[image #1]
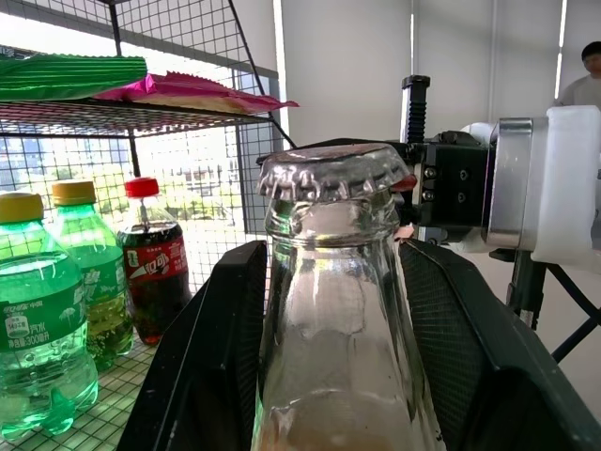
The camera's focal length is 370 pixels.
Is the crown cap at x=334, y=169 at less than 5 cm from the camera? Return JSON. {"answer": false}
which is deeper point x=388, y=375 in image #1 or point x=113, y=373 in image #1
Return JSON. {"answer": "point x=113, y=373 in image #1"}
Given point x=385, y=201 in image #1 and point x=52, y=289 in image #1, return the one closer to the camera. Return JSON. {"answer": "point x=385, y=201 in image #1"}
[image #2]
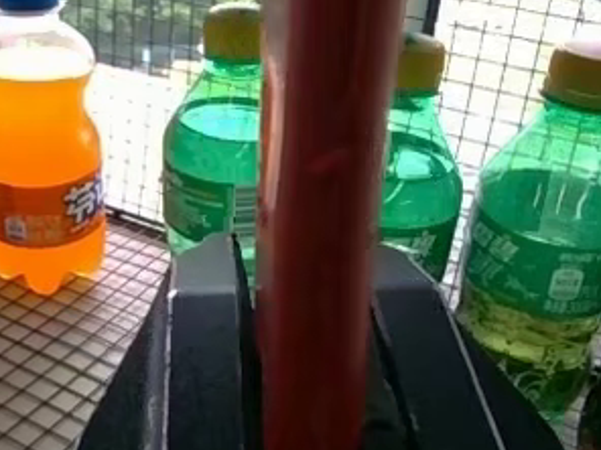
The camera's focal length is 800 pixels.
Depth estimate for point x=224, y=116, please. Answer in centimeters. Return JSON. {"answer_cm": 31.9}
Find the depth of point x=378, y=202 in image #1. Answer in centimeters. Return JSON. {"answer_cm": 8.4}
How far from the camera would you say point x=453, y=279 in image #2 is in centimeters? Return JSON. {"answer_cm": 37.8}
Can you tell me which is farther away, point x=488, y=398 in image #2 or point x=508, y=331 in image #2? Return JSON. {"answer": "point x=508, y=331 in image #2"}
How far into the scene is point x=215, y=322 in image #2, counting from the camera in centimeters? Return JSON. {"answer_cm": 7.2}
